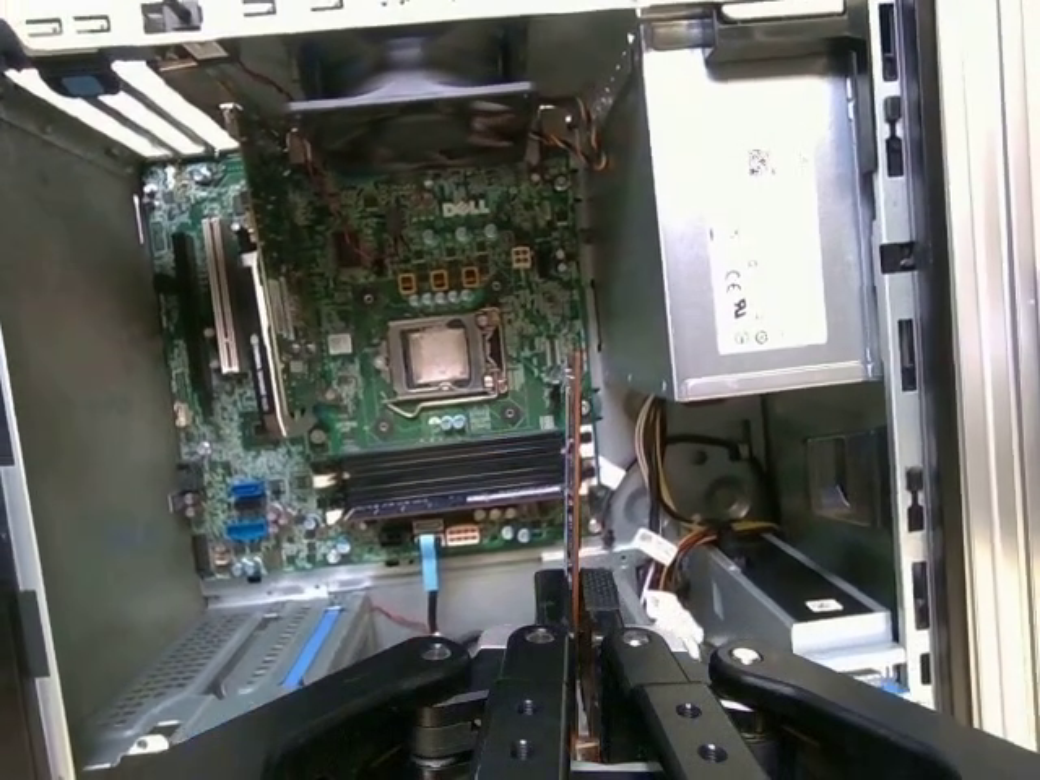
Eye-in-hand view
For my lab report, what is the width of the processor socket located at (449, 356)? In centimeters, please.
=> 6.5 centimeters
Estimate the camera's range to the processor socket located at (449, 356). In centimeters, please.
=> 37.3 centimeters
